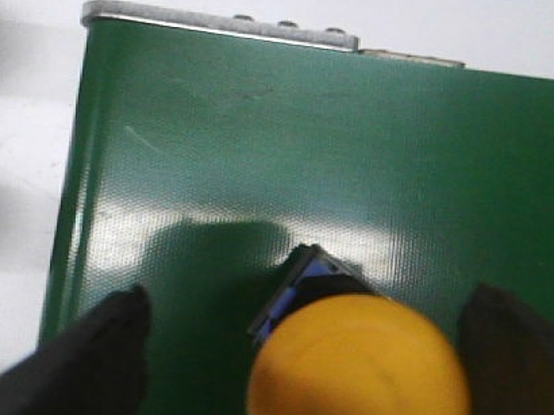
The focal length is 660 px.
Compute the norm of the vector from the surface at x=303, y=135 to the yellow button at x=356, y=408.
0.094 m

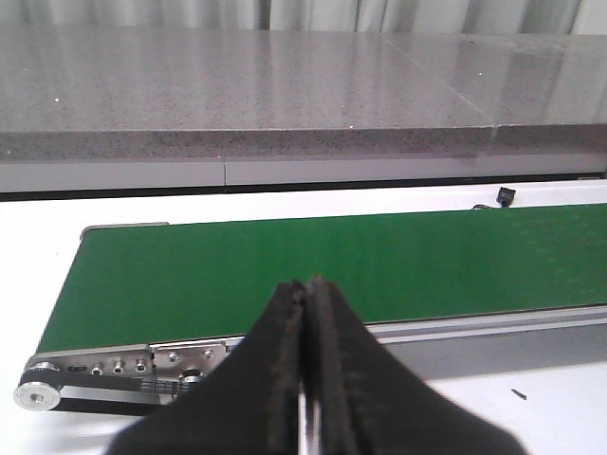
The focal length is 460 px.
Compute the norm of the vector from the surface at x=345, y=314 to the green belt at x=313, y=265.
0.316 m

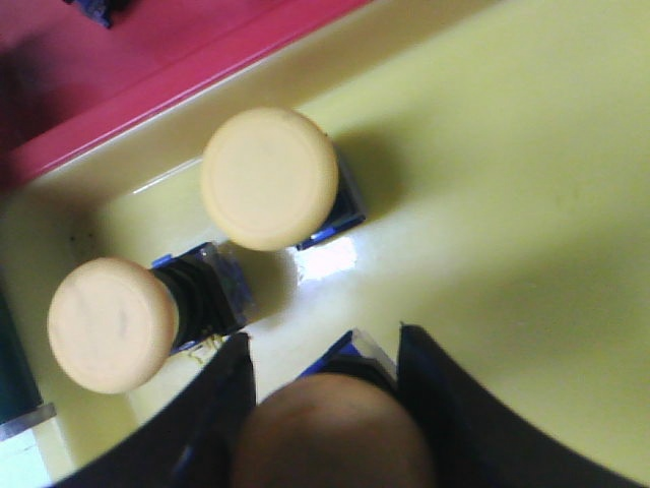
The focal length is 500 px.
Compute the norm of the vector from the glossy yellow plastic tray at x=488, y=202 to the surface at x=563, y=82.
0.052 m

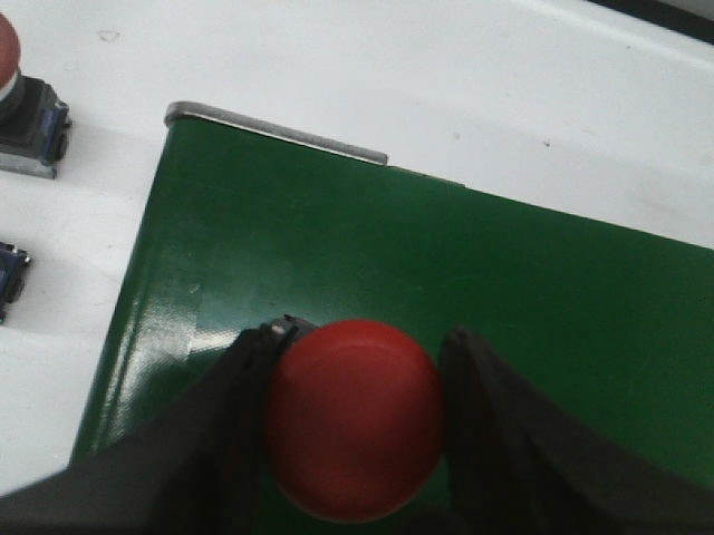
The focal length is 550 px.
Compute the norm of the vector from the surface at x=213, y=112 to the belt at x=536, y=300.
0.136 m

